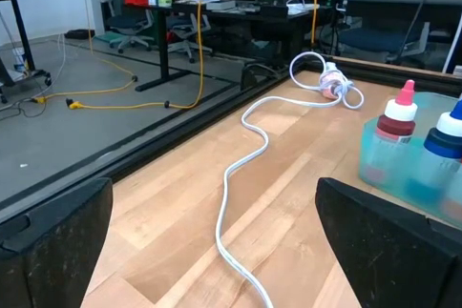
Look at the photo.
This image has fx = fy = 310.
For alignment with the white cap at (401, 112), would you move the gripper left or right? right
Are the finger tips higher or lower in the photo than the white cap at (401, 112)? lower
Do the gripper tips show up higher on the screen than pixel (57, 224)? yes
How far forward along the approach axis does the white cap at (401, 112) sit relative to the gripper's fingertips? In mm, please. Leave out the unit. 212
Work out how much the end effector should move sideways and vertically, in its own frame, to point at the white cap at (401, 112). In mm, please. 209 to the right, 26 down
